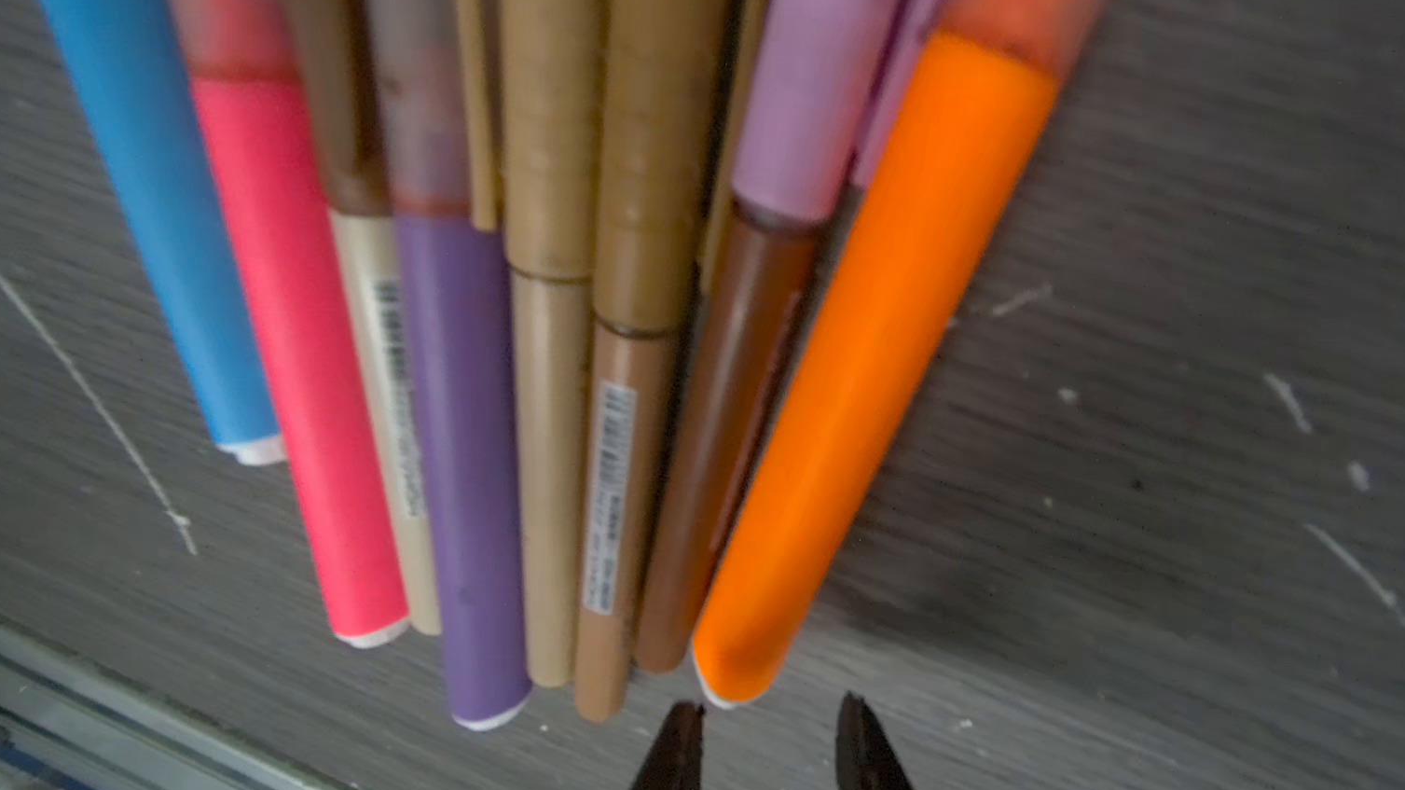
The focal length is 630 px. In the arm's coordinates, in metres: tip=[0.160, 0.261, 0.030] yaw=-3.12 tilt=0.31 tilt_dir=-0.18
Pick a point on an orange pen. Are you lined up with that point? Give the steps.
Orange pen: at (887, 352)
Going straight down, the gripper lands at: (804, 630)
Offset right in the image ≈ 0.012 m
Offset up in the image ≈ 0.057 m
Image right, in the arm's axes = (cos(yaw), sin(yaw)) = (cos(-3.12), sin(-3.12)) = (-1.000, -0.022)
Image up, in the arm's axes = (-sin(yaw), cos(yaw)) = (0.022, -1.000)
Move = offset right * image right + offset up * image up = 0.012 * (-1.000, -0.022) + 0.057 * (0.022, -1.000) = (-0.011, -0.057) m
Goal = tip + move = (0.160, 0.261) + (-0.011, -0.057) = (0.149, 0.204) m
Distance to move = sqrt((-0.011)^2 + (-0.057)^2) = 0.058 m
Lined up (within 0.02 m)? 0.058 >= 0.02, so no
